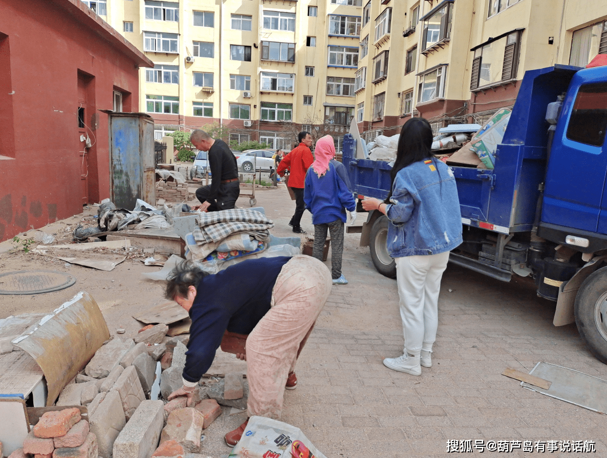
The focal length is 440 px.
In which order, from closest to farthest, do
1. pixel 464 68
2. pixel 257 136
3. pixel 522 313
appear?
pixel 522 313, pixel 464 68, pixel 257 136

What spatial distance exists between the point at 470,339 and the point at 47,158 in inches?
294

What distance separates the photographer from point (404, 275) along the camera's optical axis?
3452mm

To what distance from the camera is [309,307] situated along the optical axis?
2.48 m

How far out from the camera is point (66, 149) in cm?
844

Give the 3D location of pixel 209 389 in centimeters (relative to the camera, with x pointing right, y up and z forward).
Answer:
(-65, -110, 300)

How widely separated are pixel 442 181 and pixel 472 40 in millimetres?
18742

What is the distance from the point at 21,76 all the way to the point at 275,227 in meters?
5.28

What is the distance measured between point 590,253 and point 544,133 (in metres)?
1.28

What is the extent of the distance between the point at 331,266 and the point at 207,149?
2.51 meters

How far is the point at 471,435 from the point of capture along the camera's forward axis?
2.79 meters

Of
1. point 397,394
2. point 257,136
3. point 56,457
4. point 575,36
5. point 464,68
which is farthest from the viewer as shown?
point 257,136

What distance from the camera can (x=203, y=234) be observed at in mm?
5688

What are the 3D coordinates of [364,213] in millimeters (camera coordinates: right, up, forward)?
(1438, 355, 10242)

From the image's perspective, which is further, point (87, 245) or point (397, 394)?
point (87, 245)

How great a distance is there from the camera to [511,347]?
417cm

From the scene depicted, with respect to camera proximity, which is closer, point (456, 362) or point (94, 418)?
point (94, 418)

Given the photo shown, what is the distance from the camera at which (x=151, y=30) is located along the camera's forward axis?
34575 mm

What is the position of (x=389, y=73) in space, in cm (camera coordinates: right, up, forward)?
(544, 986, 2766)

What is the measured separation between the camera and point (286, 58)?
3676 cm

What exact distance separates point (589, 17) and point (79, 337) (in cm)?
1488

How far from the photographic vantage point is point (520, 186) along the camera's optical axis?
4.38m

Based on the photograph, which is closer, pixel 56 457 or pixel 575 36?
pixel 56 457
